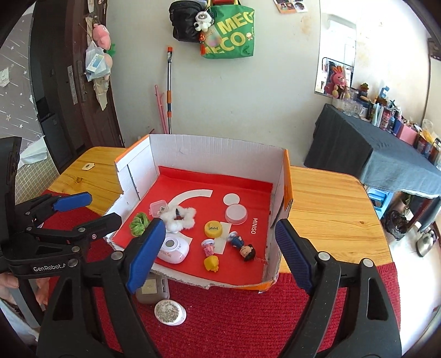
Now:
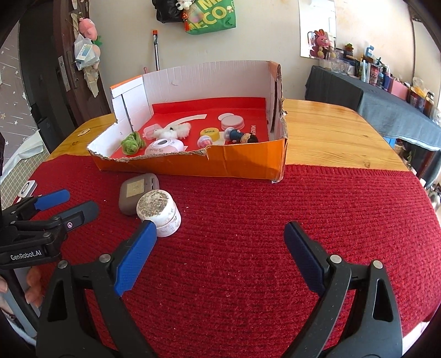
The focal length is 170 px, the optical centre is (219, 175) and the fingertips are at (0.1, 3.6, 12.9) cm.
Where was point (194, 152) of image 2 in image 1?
[200, 287]
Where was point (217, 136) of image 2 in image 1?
[219, 233]
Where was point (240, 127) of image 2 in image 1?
[242, 222]
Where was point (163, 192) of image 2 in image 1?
[174, 304]
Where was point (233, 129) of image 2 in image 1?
[235, 236]
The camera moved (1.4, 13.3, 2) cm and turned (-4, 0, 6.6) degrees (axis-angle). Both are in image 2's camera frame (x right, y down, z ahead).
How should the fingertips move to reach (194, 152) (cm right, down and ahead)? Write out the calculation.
Match in image 1: (200, 287)
Lens distortion: too large to triangulate
Estimated depth ≈ 14.7 cm
Right of the camera = (x − centre x) × depth ÷ focal length = (194 − 219) × 14.7 ÷ 170 = -2.2 cm
Down from the camera = (y − centre y) × depth ÷ focal length = (152 − 175) × 14.7 ÷ 170 = -2.0 cm
Offset = (right, down, depth) − fingertips = (-2.2, -2.0, 14.7) − (0.1, 3.6, 12.9) = (-2.3, -5.6, 1.8) cm
Is that point where the fingertips would close? no
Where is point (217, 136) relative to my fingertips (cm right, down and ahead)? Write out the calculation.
Match in image 1: (219, 233)
Lens distortion: small
With the camera's turn undone = (219, 233) rotated by (4, 0, -6.6) degrees = (225, 220)
Shift in y = 220 − 136 = 84 px
Pixels from centre = 220 − 175 = 45 px
Depth = (focal length × move down − pixels from centre × move ahead) ÷ shift = (170 × 13.3 − 45 × 2) ÷ 84 = (2261 − 90) ÷ 84 = 2171 ÷ 84 = 25.8 cm
Right of the camera ≈ -0.3 cm
Down from the camera ≈ -6.1 cm
Offset = (right, down, depth) − fingertips = (-0.3, -6.1, 25.8) − (0.1, 3.6, 12.9) = (-0.4, -9.7, 12.9) cm
Is that point where the fingertips would close? no
